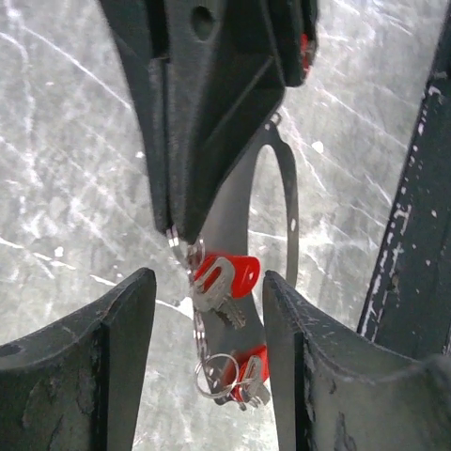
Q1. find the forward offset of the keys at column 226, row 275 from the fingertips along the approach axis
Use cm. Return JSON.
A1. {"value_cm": 1.8}

